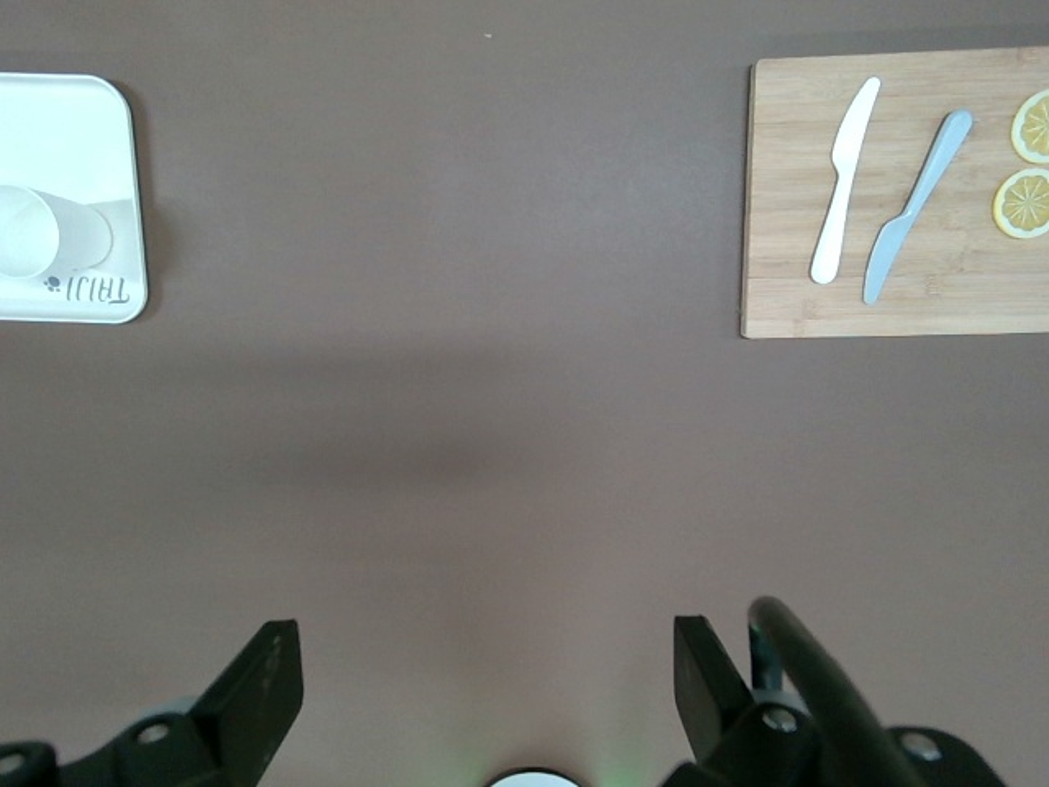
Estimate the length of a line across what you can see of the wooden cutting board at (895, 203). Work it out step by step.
Physical size ≈ 24.0 cm
Edge pixels: (895, 54), (895, 335)
Apparent size = 335 − 54 = 281 px
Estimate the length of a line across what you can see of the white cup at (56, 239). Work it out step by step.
Physical size ≈ 6.3 cm
Edge pixels: (56, 197), (56, 272)
Apparent size = 272 − 197 = 75 px
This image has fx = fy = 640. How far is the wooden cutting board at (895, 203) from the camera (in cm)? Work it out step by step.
Depth = focal length × physical size / apparent size = 640 × 24.0 / 281 = 54.7 cm
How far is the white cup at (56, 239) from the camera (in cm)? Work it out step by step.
Depth = focal length × physical size / apparent size = 640 × 6.3 / 75 = 53.8 cm
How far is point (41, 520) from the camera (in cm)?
65.7
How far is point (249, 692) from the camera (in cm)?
12.2
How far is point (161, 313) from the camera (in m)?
0.608
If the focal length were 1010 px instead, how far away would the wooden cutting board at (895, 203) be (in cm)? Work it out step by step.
Depth = focal length × physical size / apparent size = 1010 × 24.0 / 281 = 86.3 cm
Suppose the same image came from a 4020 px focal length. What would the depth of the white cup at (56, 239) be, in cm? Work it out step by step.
Depth = focal length × physical size / apparent size = 4020 × 6.3 / 75 = 337.7 cm
